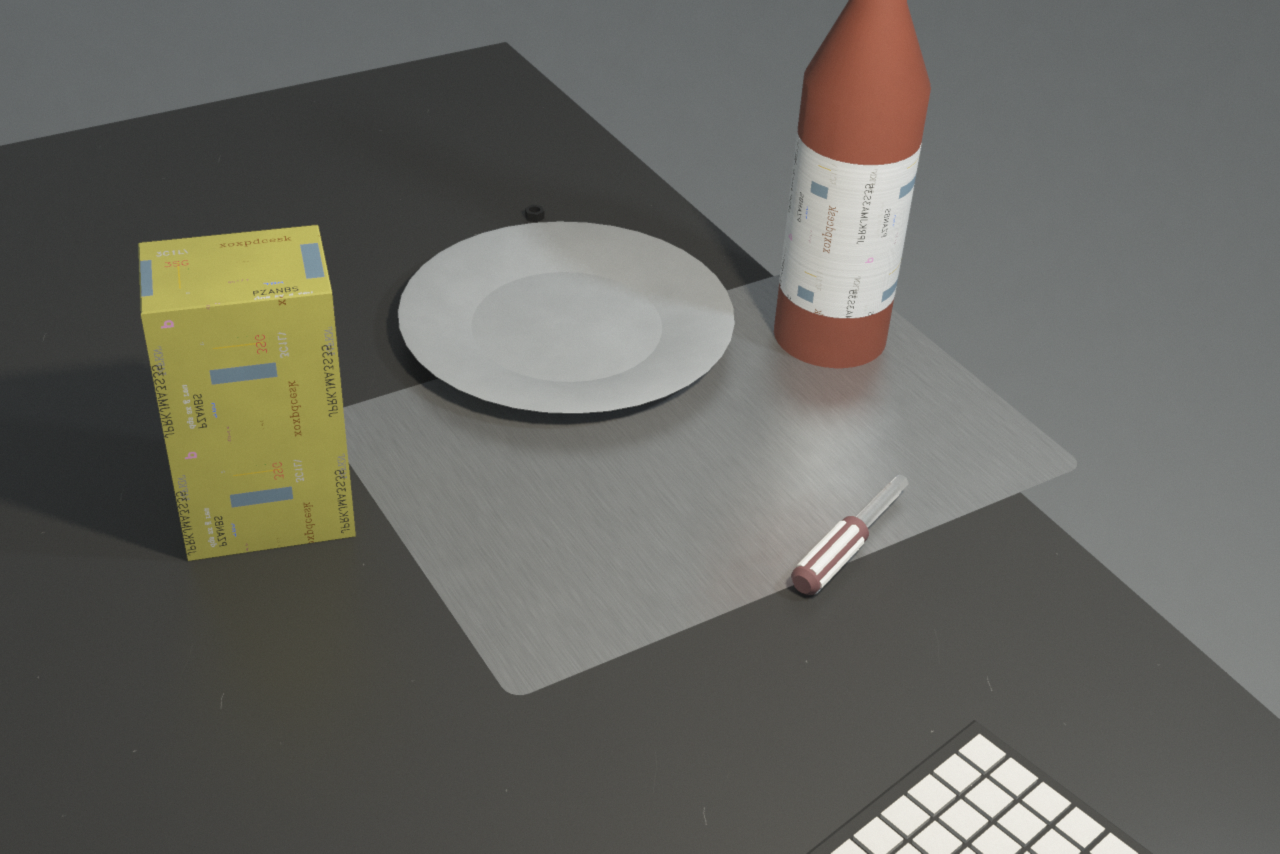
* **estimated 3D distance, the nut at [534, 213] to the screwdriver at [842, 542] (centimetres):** 40.3
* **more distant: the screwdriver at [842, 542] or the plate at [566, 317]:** plate
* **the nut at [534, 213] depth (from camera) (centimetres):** 113.7
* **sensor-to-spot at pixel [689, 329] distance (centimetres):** 102.4
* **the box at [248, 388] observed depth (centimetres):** 78.9
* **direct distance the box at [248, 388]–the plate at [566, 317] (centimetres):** 29.7
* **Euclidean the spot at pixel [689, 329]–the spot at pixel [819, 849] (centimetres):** 41.3
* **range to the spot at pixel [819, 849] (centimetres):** 70.3
